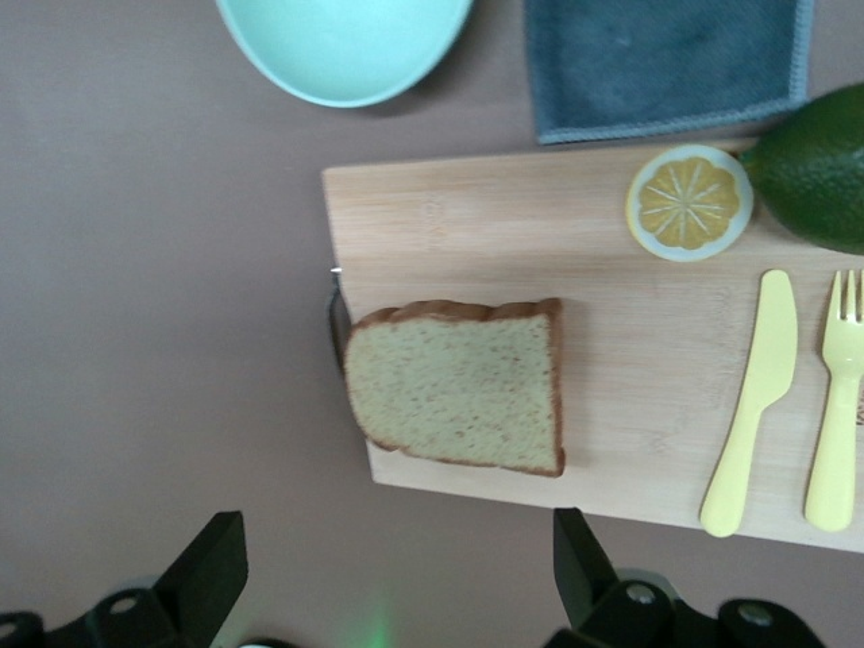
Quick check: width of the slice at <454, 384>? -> Around 14.0 cm, I'd say.
